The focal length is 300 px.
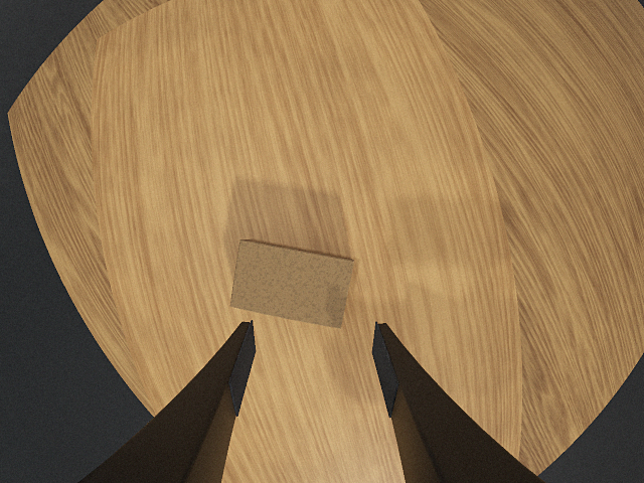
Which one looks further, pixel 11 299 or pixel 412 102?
pixel 11 299

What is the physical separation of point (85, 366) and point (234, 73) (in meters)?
1.431

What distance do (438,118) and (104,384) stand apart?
1.497 meters

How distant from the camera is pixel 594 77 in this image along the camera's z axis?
0.239 m

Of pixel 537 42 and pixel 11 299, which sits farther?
pixel 11 299

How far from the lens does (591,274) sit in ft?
0.792

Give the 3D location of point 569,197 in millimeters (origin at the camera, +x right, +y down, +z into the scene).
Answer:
(263, -47, 241)

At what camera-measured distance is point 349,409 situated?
9.67 inches

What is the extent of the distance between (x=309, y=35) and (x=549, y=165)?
0.276 metres

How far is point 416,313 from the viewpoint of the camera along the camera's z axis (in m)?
0.244

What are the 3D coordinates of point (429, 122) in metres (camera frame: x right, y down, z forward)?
(0.096, -0.107, 0.243)

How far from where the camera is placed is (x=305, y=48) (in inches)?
9.61

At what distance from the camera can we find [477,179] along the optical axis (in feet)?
0.796

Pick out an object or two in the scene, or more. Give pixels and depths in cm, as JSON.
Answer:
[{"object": "box", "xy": [291, 283], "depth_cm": 22.2}]

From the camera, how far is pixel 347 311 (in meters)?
0.245

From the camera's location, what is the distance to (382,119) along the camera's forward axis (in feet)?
0.799

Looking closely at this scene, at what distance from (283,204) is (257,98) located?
4.03 inches
